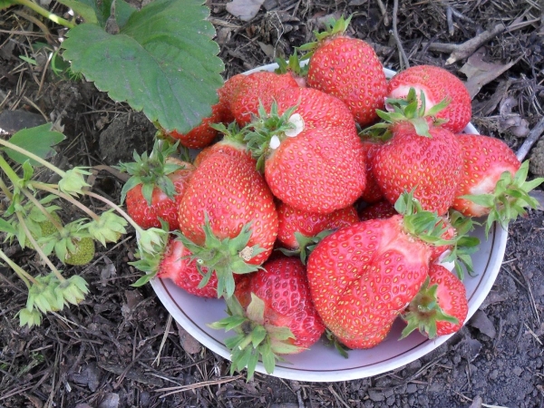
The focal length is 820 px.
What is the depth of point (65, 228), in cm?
40.8
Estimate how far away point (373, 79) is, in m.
0.434
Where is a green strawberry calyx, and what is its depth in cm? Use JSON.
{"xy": [254, 336], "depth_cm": 40.4}
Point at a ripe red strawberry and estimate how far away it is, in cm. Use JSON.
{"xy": [228, 216], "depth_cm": 39.9}
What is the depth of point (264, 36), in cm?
56.9
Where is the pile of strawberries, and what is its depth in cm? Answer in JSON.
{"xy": [327, 200], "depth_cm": 40.2}
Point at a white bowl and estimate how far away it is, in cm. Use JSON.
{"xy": [322, 353], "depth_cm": 43.5}
